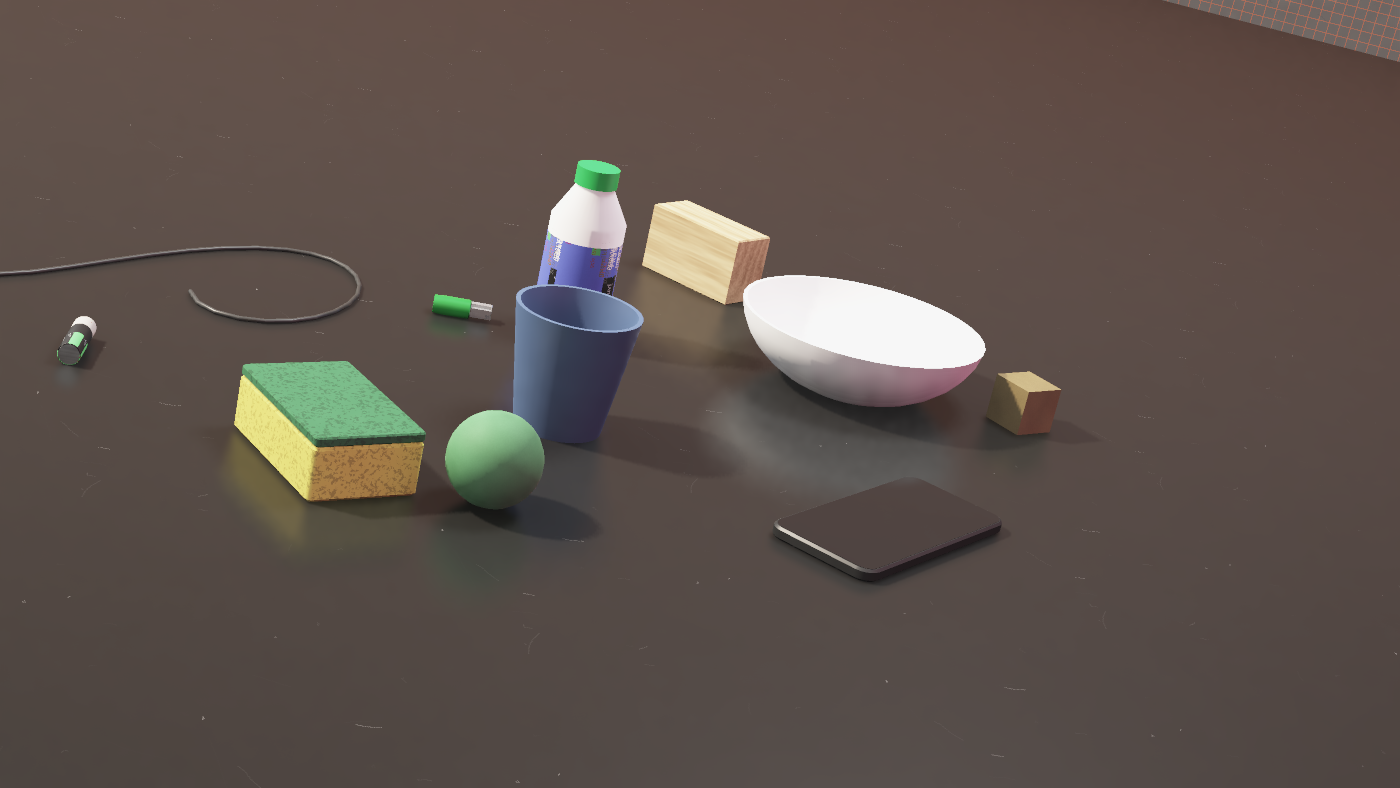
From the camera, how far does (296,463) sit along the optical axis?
4.209 feet

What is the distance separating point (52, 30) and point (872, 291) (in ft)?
2.83

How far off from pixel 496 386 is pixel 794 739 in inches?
17.41

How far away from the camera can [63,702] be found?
1.03 meters

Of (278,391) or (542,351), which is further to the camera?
(542,351)

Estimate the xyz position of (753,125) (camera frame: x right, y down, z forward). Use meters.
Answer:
(0.054, -0.272, 2.326)

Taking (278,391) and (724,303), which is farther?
(724,303)

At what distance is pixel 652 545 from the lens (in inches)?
51.92

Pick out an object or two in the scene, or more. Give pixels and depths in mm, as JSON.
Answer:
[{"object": "bowl", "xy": [861, 335], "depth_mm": 1703}, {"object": "block", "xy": [704, 251], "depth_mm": 1764}]

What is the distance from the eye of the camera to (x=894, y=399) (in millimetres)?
1580

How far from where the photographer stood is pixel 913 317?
1.70 m

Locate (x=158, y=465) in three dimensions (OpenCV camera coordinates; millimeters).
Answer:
(-303, 40, 1281)

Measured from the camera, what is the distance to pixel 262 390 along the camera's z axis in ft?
4.32

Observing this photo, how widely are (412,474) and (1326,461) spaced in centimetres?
75.0

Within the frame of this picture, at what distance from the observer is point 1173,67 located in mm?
3149

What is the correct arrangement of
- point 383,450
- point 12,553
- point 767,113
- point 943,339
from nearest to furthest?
point 12,553
point 383,450
point 943,339
point 767,113

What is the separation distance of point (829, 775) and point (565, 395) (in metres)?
0.39

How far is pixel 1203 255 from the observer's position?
2212mm
